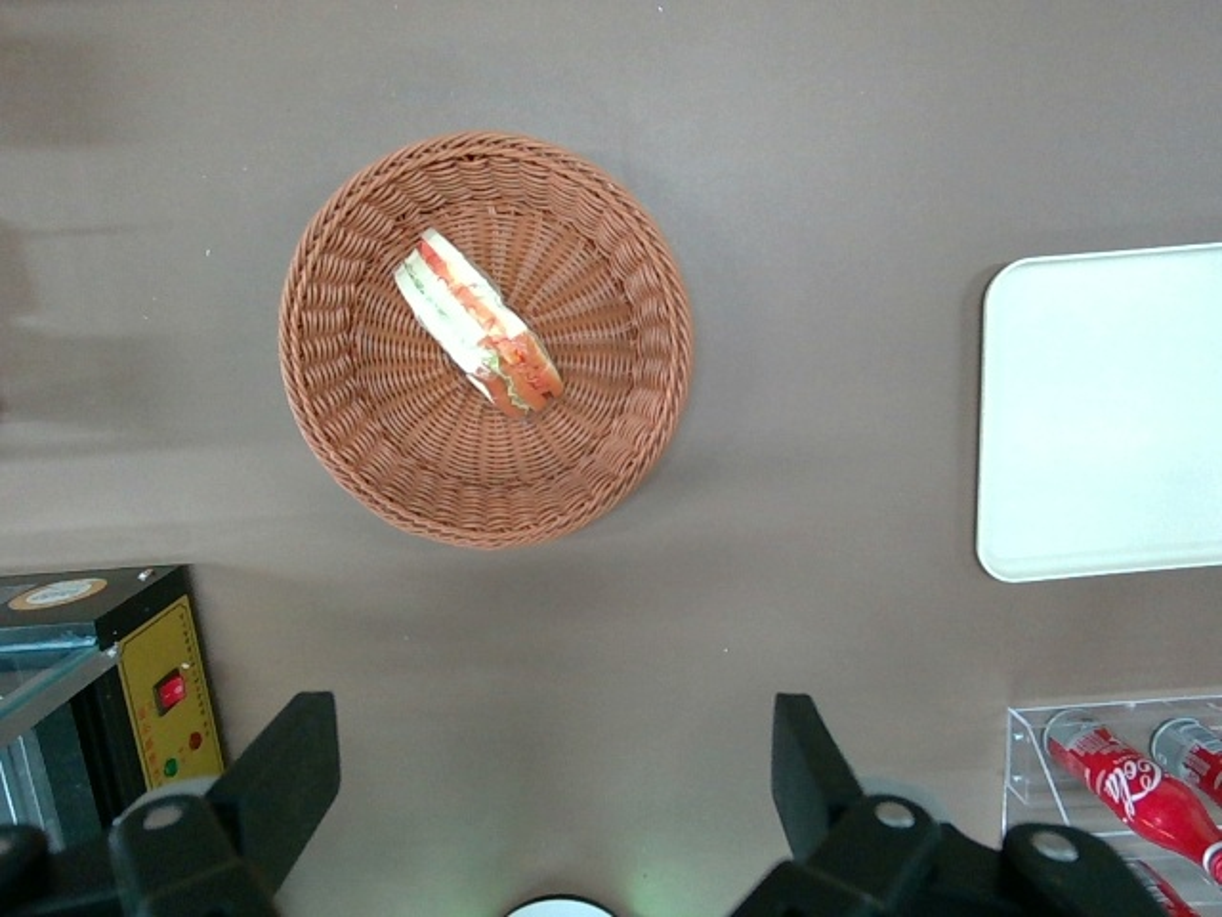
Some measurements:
how wide the sandwich is in cm? 4.9 centimeters
Distance between the reddish-brown woven basket near x=363, y=461 and the cream tray near x=1100, y=411 please
In cm, please. 58.9 centimeters
In this picture, how far from the camera is the reddish-brown woven basket in cm? 55.8 centimeters
Give me the longest visible dimension of the sandwich. In cm, please. 14.5 centimeters
